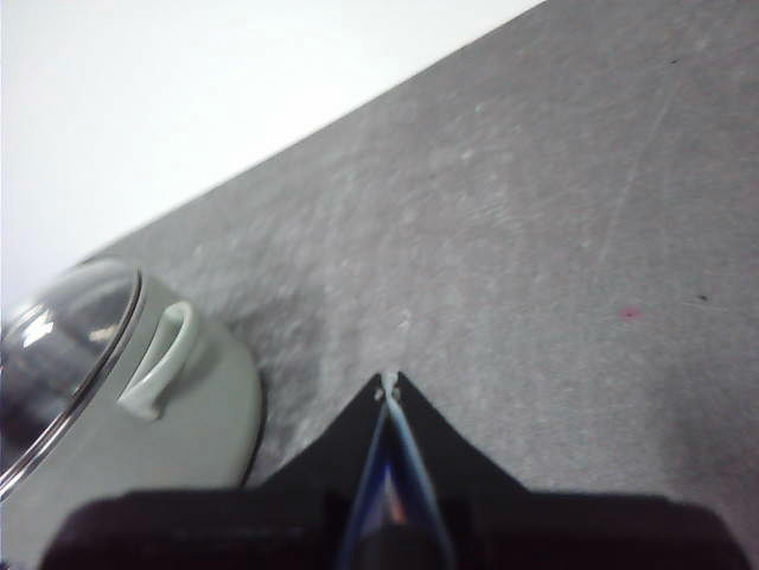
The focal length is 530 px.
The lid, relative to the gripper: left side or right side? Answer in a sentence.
It's left for the lid.
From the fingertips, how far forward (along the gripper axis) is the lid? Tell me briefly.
Approx. 11.3 inches.
